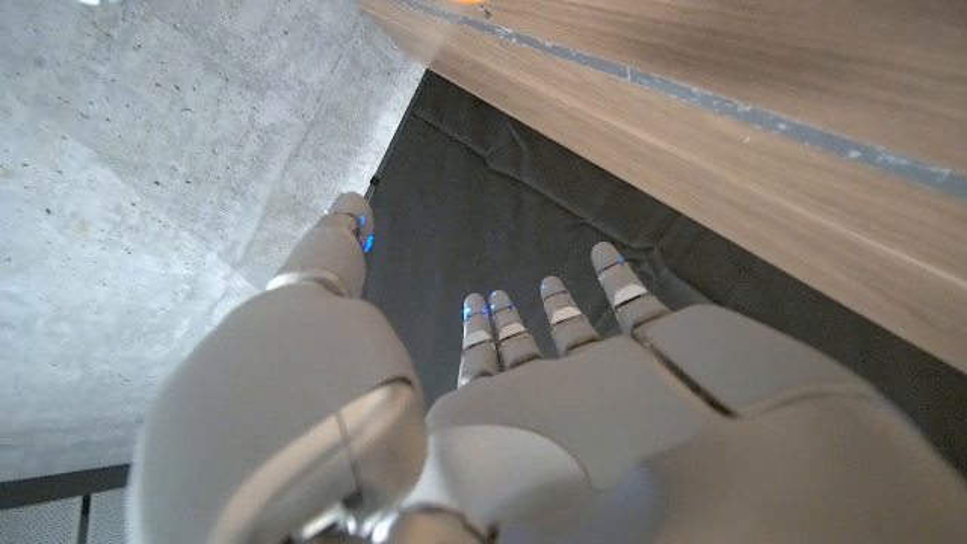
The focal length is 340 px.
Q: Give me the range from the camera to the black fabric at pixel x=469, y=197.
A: 0.748 metres
